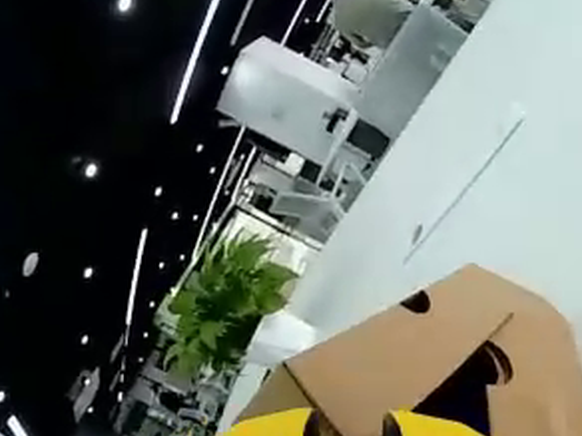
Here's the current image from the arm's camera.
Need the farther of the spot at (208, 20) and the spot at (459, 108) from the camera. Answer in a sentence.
Between the spot at (459, 108) and the spot at (208, 20), the one that lies farther from the camera is the spot at (208, 20).
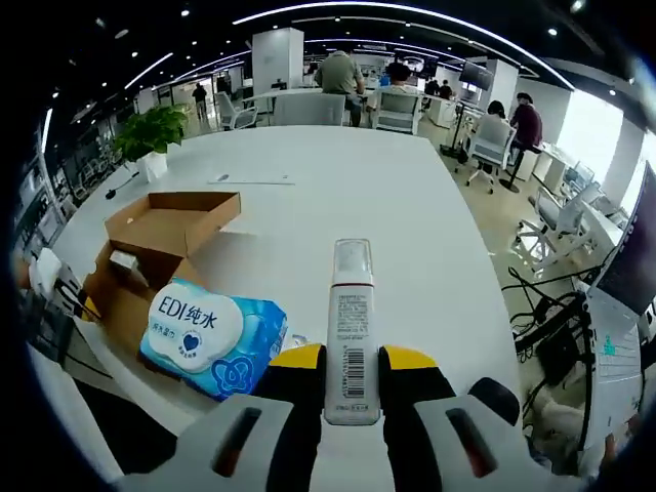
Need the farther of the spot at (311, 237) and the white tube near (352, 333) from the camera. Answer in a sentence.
Between the white tube near (352, 333) and the spot at (311, 237), the one that lies farther from the camera is the spot at (311, 237).
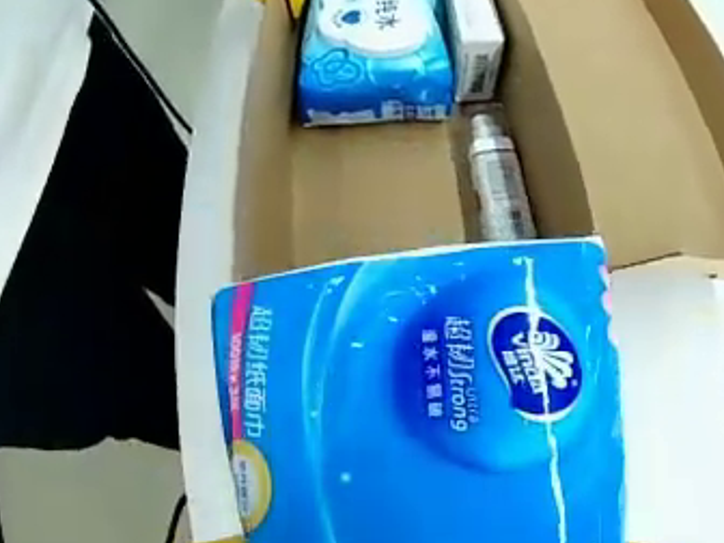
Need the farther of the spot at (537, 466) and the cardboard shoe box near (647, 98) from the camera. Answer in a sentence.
Between the cardboard shoe box near (647, 98) and the spot at (537, 466), the one that lies farther from the camera is the cardboard shoe box near (647, 98).
